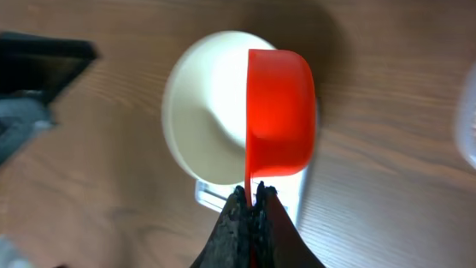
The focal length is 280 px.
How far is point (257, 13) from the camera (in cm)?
40.4
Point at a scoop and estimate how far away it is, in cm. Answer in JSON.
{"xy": [279, 138], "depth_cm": 9.7}
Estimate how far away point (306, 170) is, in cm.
34.0
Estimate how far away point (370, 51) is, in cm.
32.2
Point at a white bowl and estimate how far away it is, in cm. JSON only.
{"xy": [204, 110], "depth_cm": 37.2}
